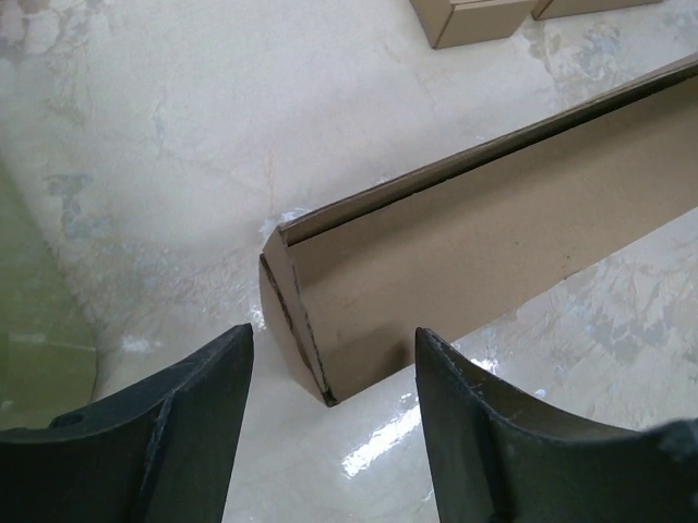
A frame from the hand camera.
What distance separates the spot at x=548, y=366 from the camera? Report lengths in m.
0.363 metres
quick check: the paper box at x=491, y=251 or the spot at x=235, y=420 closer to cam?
The spot at x=235, y=420
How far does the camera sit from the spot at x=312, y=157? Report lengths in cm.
36.4 centimetres
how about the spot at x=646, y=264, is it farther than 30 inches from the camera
No
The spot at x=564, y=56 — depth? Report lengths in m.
0.445 metres
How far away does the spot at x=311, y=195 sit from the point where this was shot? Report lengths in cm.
35.6 centimetres
